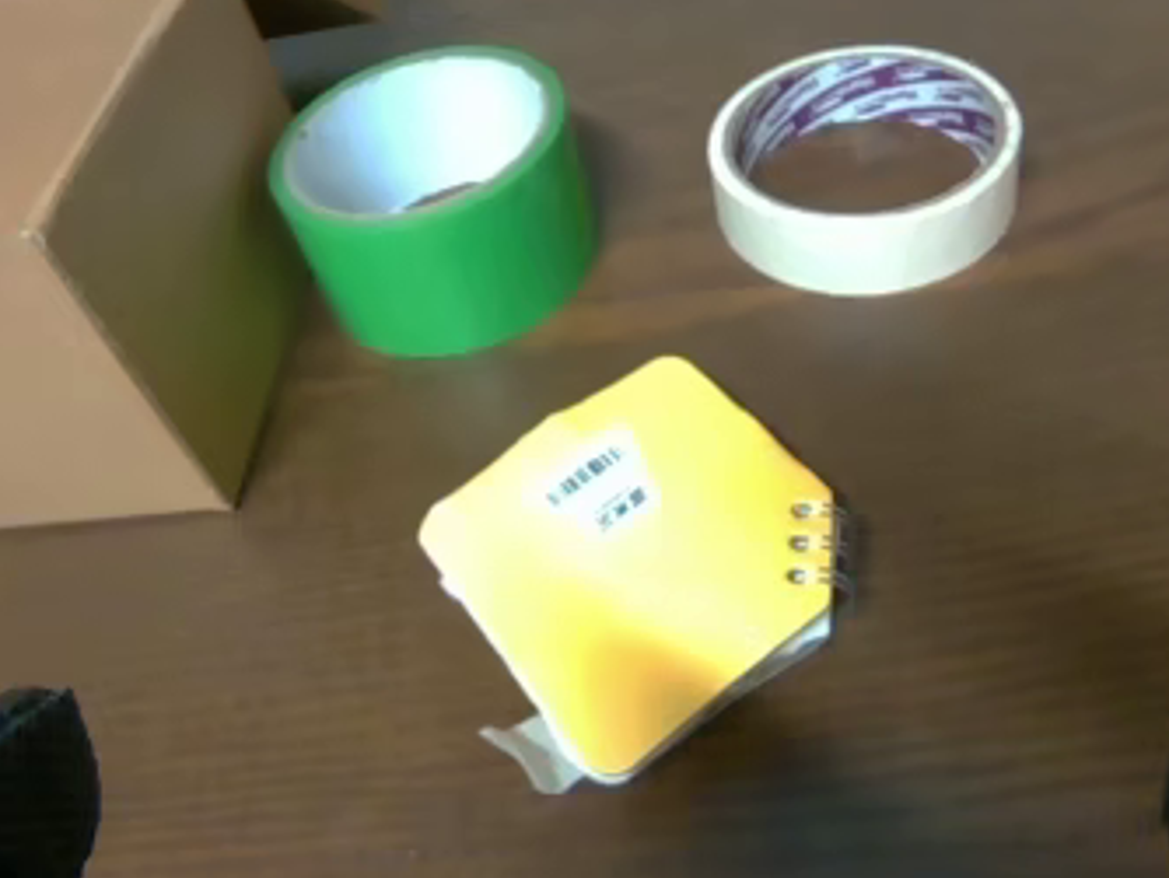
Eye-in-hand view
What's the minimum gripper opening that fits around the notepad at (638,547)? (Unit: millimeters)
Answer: The notepad at (638,547) is roughly 80mm across.
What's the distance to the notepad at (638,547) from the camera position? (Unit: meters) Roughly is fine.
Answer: In this image, the depth of the notepad at (638,547) is roughly 0.25m.
